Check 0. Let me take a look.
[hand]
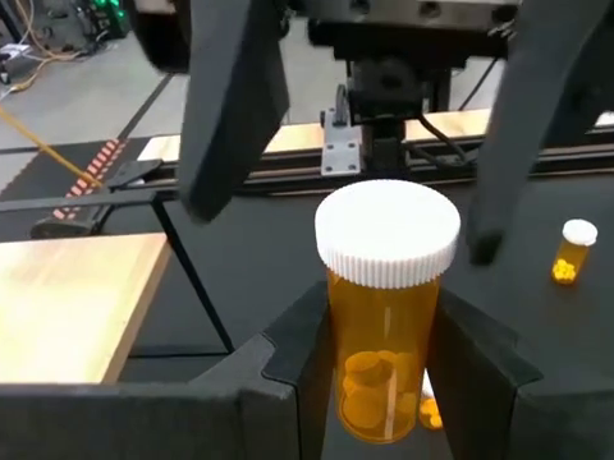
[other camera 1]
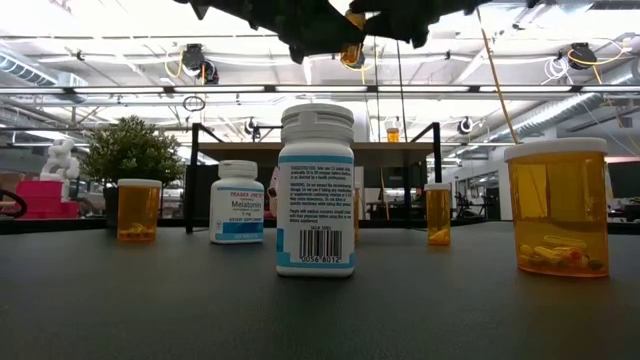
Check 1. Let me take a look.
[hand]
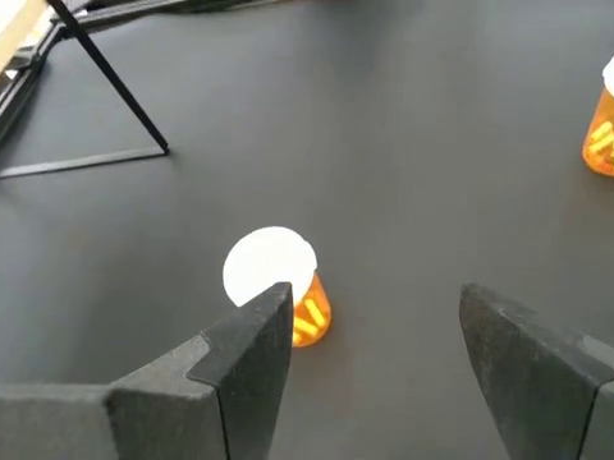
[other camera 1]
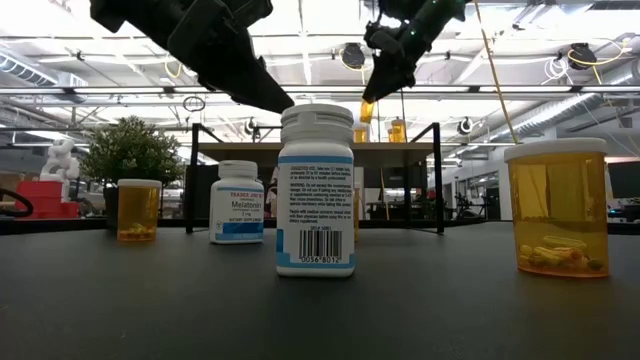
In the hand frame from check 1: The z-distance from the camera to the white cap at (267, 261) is 21 cm.
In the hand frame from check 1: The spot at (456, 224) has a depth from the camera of 27 cm.
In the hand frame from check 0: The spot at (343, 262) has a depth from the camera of 7 cm.
